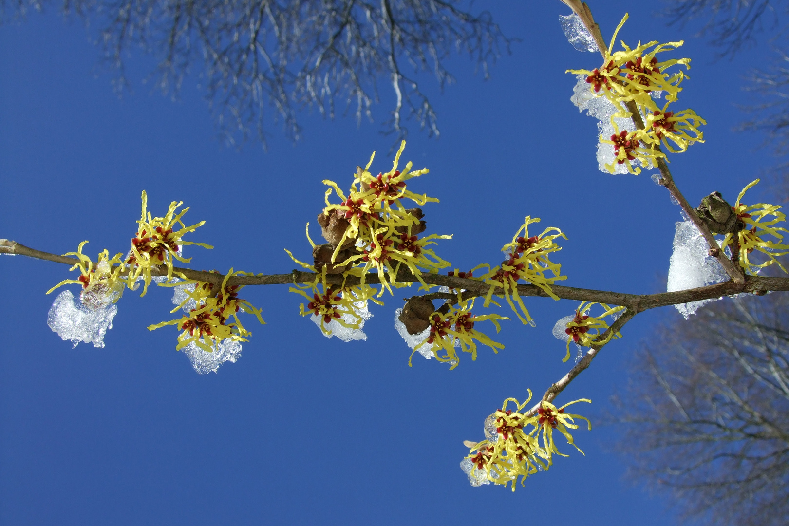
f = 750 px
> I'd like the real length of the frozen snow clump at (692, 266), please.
2.8 cm.
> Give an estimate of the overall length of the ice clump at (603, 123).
2.9 cm.
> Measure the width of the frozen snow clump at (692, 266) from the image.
1.6 cm.
